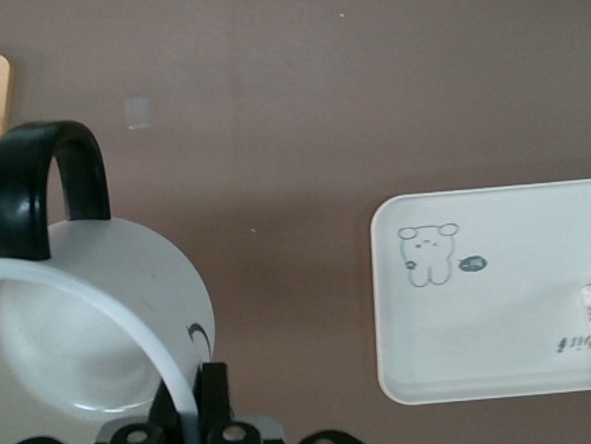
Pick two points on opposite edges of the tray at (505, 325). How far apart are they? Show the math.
True span ≈ 22.0 cm
Edge pixels: (516, 186), (534, 394)
Apparent span = √((534 − 516)² + (394 − 186)²) = 209 px
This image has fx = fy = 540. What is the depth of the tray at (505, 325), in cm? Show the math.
Depth = focal length × true span / apparent span = 540 × 22.0 / 209 = 56.8 cm
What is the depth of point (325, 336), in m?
0.547
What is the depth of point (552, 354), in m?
0.548
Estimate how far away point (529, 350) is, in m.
0.547
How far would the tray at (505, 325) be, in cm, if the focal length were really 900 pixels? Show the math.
Depth = focal length × true span / apparent span = 900 × 22.0 / 209 = 94.7 cm
